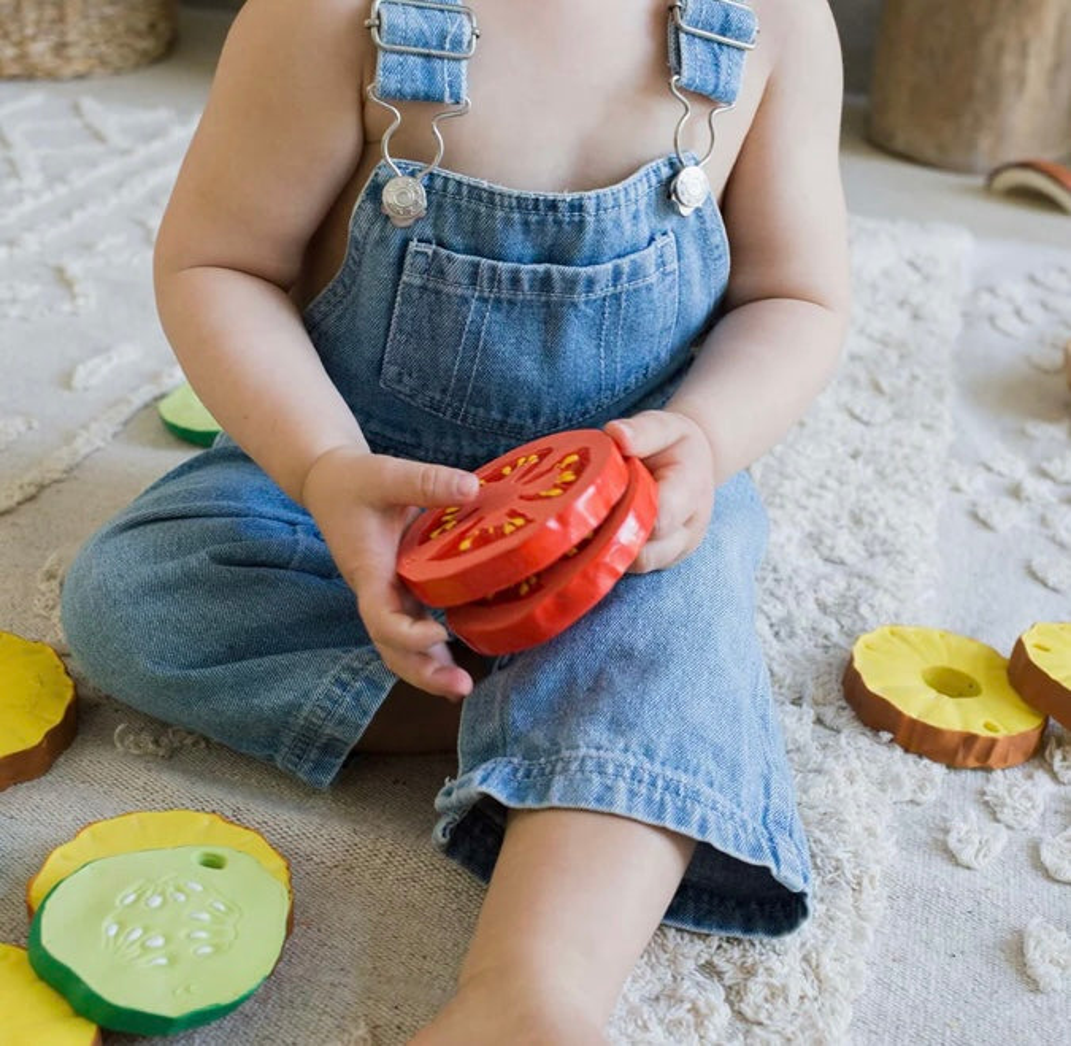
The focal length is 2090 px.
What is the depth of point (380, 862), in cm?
64.7
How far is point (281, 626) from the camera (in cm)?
68.7
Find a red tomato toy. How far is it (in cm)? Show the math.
Location: (514, 518)
Endpoints: (408, 586), (618, 451)
Apparent size = sqrt((618 - 408)**2 + (586 - 451)**2) = 250 px
Physical size ~ 7.1 cm
Depth = focal length * physical size / apparent size = 2090 * 7.1 / 250 = 59.4 cm
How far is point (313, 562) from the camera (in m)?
0.705
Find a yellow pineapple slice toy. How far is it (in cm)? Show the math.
Location: (941, 697)
Endpoints: (852, 654), (1040, 743)
Apparent size = sqrt((1040 - 852)**2 + (743 - 654)**2) = 208 px
Physical size ~ 7.1 cm
Depth = focal length * physical size / apparent size = 2090 * 7.1 / 208 = 71.3 cm
